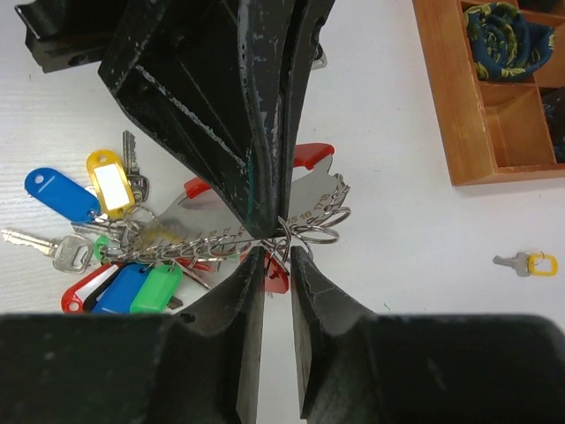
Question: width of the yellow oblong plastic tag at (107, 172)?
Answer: 2.2 cm

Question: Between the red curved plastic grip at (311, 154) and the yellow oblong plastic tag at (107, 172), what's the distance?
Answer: 14.4 cm

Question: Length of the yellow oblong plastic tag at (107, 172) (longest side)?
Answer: 4.9 cm

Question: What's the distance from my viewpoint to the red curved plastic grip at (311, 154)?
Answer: 18.9 cm

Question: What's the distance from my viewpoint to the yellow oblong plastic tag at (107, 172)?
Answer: 23.5 cm

